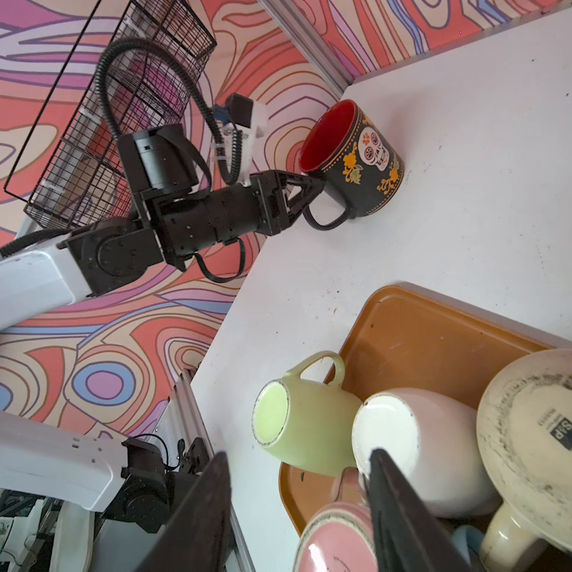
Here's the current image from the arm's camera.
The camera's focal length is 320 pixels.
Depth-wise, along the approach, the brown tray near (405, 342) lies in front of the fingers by twenty-two centimetres.
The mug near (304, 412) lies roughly twenty-one centimetres from the fingertips.
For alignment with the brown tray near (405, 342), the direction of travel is right.
